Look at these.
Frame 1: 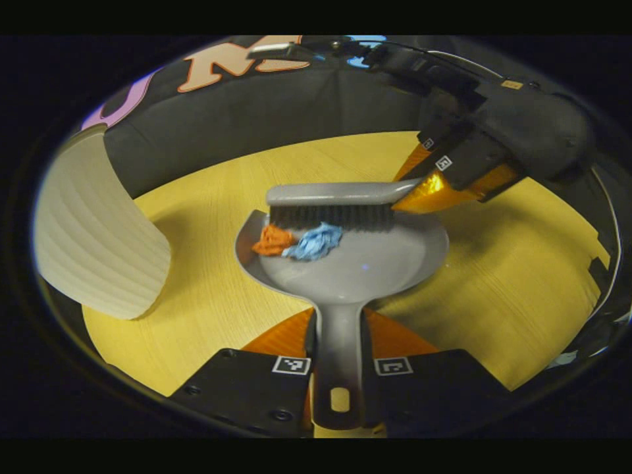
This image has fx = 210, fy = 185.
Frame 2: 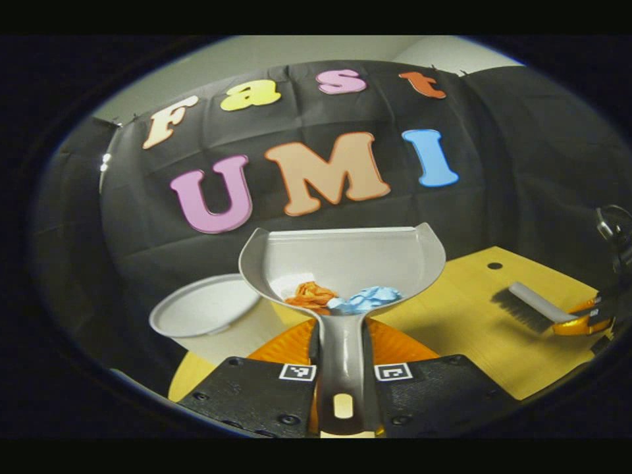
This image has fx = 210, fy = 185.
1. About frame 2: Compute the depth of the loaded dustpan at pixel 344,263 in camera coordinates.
The loaded dustpan at pixel 344,263 sits about 18.7 centimeters away.
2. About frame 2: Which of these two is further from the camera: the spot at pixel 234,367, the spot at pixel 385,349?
The farther one is the spot at pixel 385,349.
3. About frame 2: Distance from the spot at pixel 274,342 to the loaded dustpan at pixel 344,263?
Somewhere around 10.8 centimeters.
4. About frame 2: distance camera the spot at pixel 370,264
Roughly 18.3 centimeters from the viewpoint.
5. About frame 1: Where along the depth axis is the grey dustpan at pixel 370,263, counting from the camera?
The camera is 18.8 centimeters from the grey dustpan at pixel 370,263.
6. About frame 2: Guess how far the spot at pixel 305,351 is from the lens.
Maybe 8.9 centimeters.
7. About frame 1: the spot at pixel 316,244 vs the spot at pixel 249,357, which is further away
The spot at pixel 316,244 sits farther back.
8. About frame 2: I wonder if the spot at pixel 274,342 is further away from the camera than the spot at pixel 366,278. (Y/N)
N
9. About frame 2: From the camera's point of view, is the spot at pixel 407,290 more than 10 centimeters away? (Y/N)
Y
